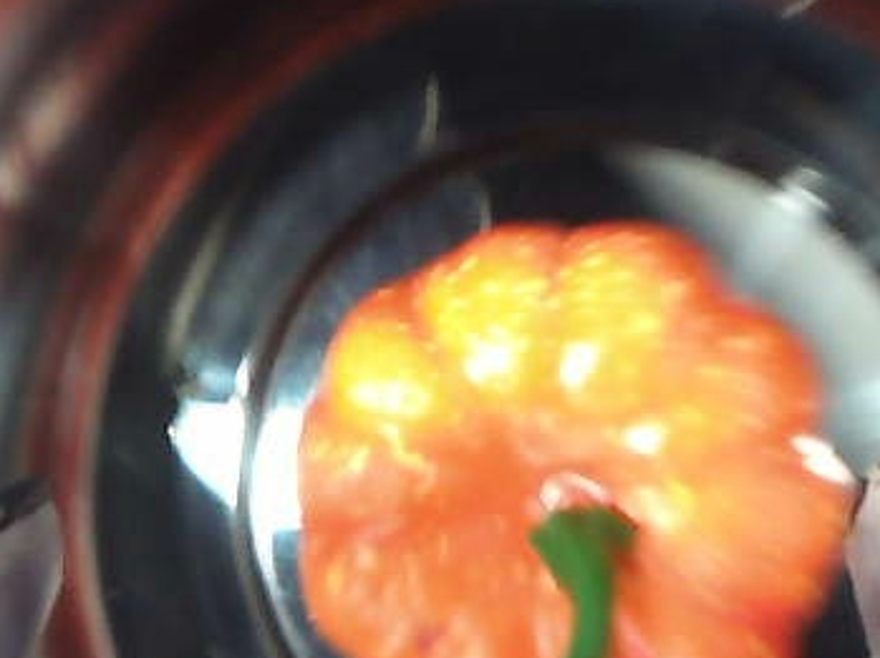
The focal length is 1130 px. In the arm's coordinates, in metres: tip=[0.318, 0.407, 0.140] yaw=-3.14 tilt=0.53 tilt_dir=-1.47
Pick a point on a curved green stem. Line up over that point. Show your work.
Curved green stem: at (583, 560)
Where the gripper would land: (461, 506)
Offset right in the image ≈ 0.015 m
Offset up in the image ≈ -0.006 m
Image right, in the arm's axes = (cos(yaw), sin(yaw)) = (cos(-3.14), sin(-3.14)) = (-1.000, -0.002)
Image up, in the arm's axes = (-sin(yaw), cos(yaw)) = (0.002, -1.000)
Move = offset right · image right + offset up · image up = 0.015 · (-1.000, -0.002) + (-0.006) · (0.002, -1.000) = (-0.015, 0.006) m
Goal = tip + move = (0.318, 0.407) + (-0.015, 0.006) = (0.303, 0.413) m
Length of the move = √((-0.015)² + 0.006²) = 0.016 m
Lined up before the move (within 0.02 m)? 0.016 < 0.02, so yes
